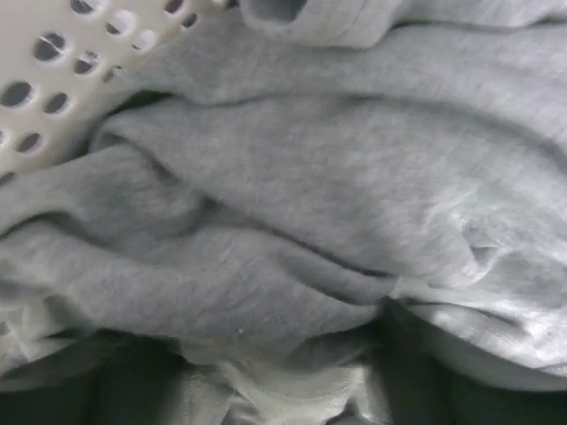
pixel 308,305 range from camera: 99 mm
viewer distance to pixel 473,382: 65 mm
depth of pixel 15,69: 81 mm
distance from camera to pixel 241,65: 97 mm
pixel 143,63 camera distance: 97 mm
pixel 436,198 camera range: 100 mm
